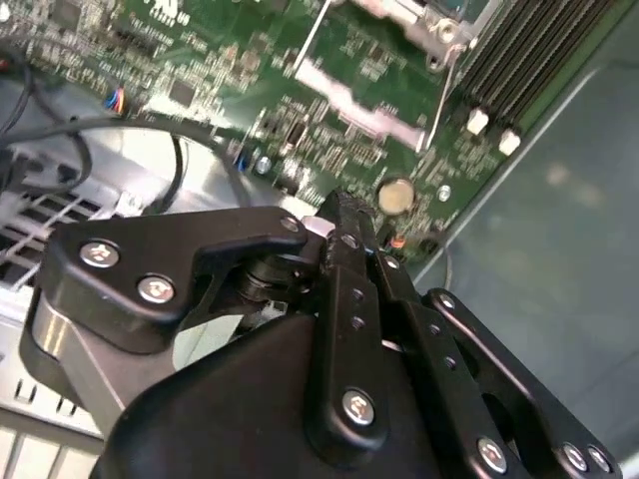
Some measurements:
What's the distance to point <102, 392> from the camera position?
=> 6.3 centimetres
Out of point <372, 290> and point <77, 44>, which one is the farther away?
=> point <77, 44>
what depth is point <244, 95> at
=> 19.6 centimetres
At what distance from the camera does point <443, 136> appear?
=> 20.6 centimetres
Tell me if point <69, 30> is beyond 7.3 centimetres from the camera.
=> yes
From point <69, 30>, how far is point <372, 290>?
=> 18.7 centimetres
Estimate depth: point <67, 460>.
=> 19.6 centimetres
